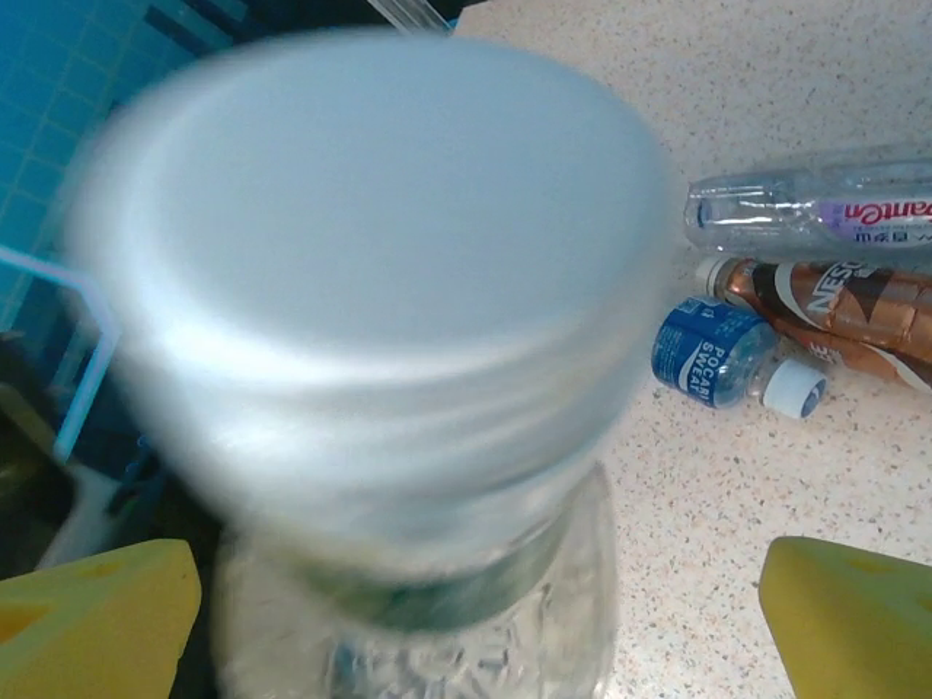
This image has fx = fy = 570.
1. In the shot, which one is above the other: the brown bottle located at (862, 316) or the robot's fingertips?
The brown bottle located at (862, 316).
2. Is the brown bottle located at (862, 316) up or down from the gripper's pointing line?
Down.
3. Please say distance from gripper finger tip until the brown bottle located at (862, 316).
Approximately 285mm.
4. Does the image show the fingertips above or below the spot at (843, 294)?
Below.
